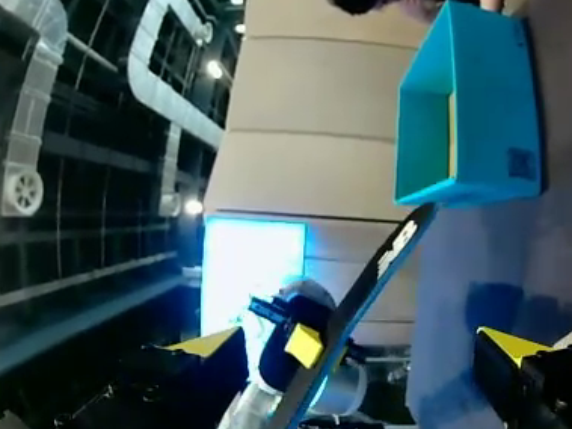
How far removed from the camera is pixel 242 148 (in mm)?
2265

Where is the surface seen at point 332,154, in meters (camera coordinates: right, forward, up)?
(0.318, 2.171, 0.416)

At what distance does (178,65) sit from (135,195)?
234.5 centimetres

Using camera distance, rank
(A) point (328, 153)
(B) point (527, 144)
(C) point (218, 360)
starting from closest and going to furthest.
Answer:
(C) point (218, 360)
(B) point (527, 144)
(A) point (328, 153)

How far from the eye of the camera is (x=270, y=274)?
193.1cm

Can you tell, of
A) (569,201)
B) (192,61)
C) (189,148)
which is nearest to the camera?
(569,201)

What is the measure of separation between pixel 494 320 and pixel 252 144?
2050mm

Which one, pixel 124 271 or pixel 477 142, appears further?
pixel 124 271

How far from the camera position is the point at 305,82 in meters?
2.271

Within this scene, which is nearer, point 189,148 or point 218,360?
point 218,360

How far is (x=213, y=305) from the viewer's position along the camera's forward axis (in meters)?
1.935

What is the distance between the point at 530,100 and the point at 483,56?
0.312 ft

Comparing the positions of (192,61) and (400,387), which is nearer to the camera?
(400,387)

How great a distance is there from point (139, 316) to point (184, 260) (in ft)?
5.116

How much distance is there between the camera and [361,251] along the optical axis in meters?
1.968

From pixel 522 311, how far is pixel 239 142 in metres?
2.163

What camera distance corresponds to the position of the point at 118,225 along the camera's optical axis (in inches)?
184.75

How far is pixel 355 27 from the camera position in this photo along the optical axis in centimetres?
216.4

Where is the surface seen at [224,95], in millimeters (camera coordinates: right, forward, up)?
(-1269, 5758, 2233)

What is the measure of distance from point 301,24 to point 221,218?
1618 millimetres

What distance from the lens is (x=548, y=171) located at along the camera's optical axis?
31.5 cm

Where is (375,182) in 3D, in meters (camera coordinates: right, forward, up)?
(0.592, 2.064, 0.220)

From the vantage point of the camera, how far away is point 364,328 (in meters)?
2.197
